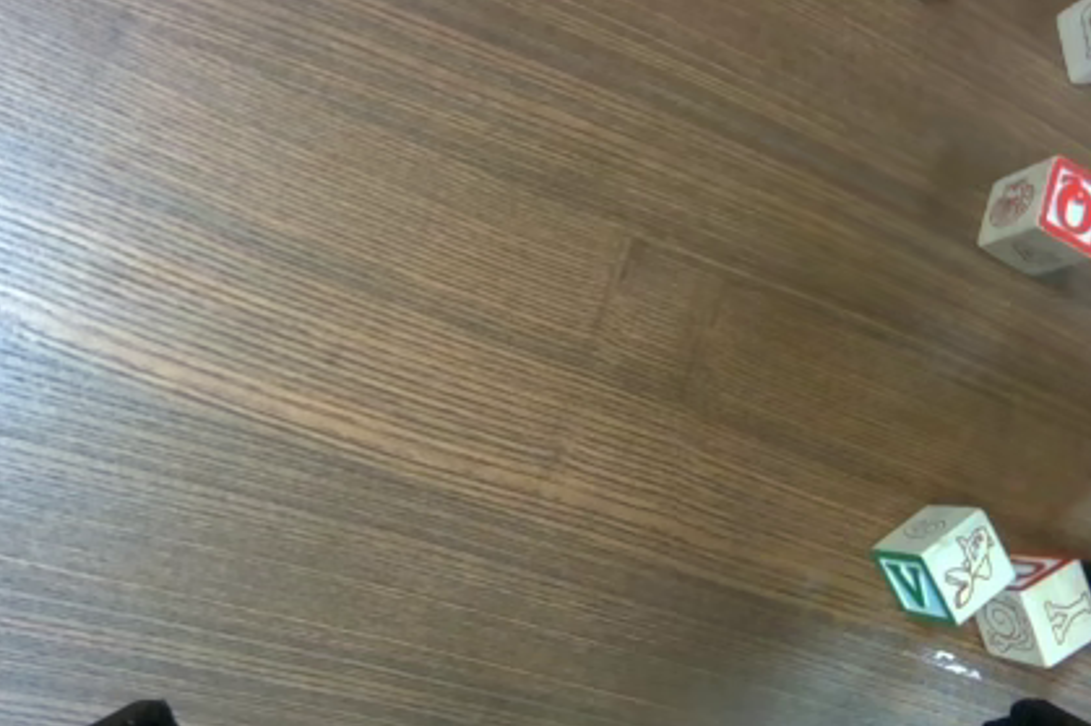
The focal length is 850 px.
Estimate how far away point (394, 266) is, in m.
0.265
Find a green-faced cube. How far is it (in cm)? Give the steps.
Position in the image: (943, 560)
Edges: (897, 593), (995, 535)
Span in pixels = √((995 - 897)² + (593 - 535)²) = 114 px
Real span ≈ 3.9 cm
Distance = focal length · real span / span in pixels = 850 · 3.9 / 114 = 29.1 cm
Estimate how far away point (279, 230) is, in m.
0.255
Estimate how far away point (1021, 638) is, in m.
0.300
